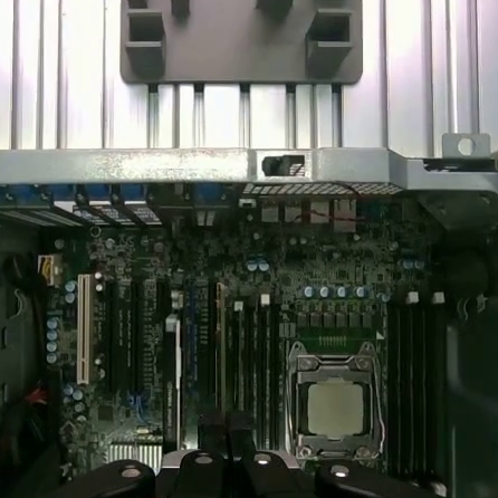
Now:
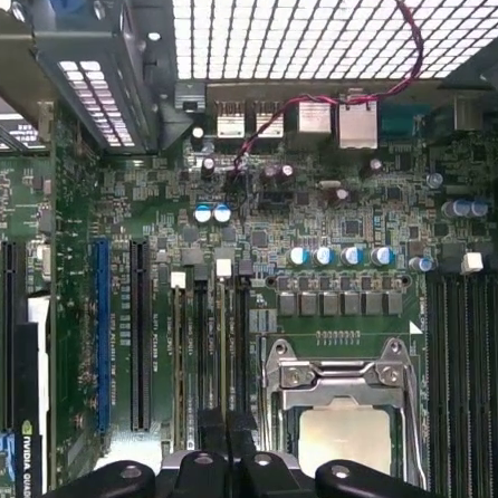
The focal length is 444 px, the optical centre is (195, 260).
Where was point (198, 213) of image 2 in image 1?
[249, 266]
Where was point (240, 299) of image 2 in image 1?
[274, 318]
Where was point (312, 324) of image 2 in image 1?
[316, 332]
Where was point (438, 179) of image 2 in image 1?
[395, 244]
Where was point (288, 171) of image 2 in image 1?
[303, 241]
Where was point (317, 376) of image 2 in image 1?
[319, 364]
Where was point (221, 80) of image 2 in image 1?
[266, 195]
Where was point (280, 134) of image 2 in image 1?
[299, 222]
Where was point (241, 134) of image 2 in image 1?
[276, 220]
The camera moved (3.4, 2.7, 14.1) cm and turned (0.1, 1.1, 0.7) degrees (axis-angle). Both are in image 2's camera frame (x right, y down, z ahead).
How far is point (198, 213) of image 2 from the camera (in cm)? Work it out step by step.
In image 1: (249, 266)
Lens distortion: small
With the camera's turn undone = (249, 266) rotated by (-0.1, -1.1, -0.7) degrees = (240, 266)
Disparity in y = 266 - 213 = 53 px
Pixels from centre = 266 - 260 = 6 px
Depth = (focal length * move down - pixels from centre * move ahead) / disparity = (444 * 2.7 - 6 * 14.1) / 53 = (1198.8 - 84.6) / 53 = 1114.2 / 53 = 21.0 cm
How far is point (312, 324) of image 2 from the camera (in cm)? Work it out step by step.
In image 1: (316, 332)
Lens distortion: small
With the camera's turn undone = (316, 332) rotated by (-0.1, -1.1, -0.7) degrees = (308, 331)
Disparity in y = 331 - 324 = 7 px, too small to triangulate
Depth by eye: about 21.6 cm
